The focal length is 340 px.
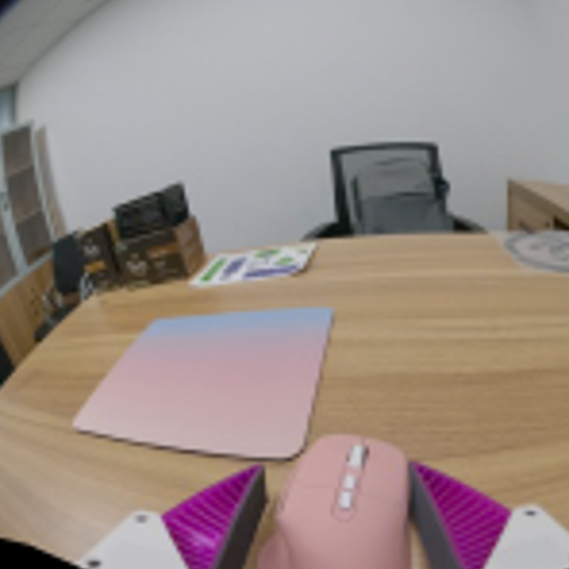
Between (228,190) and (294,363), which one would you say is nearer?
(294,363)

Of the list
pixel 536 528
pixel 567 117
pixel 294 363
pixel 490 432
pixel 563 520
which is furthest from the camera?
pixel 567 117

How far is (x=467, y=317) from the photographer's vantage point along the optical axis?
1.044 feet

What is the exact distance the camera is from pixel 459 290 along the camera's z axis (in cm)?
37.2

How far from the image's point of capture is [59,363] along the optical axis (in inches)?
17.03

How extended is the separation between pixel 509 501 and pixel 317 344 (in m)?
0.226

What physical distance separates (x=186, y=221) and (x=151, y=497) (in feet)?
1.653

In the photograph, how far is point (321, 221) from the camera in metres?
1.762

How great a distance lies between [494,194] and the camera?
4.768ft

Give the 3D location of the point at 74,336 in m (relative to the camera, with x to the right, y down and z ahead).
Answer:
(-0.377, 0.074, 0.507)

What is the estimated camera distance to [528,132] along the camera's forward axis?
4.101ft

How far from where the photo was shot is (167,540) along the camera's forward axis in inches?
3.02

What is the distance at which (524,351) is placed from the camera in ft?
0.810

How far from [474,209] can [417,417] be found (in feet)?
5.409

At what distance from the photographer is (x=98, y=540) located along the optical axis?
161 millimetres

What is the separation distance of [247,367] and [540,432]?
0.261 metres

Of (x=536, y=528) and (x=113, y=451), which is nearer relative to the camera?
(x=536, y=528)

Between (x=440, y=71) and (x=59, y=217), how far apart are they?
2.651 meters

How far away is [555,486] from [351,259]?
1.412 feet

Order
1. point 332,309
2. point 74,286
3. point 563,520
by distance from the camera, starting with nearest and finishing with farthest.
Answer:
point 563,520, point 332,309, point 74,286

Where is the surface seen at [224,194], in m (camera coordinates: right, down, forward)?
(-0.338, -0.509, 1.816)

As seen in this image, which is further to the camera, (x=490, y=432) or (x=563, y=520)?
(x=490, y=432)

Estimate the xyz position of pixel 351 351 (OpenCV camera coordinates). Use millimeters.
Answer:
(63, 63, 309)
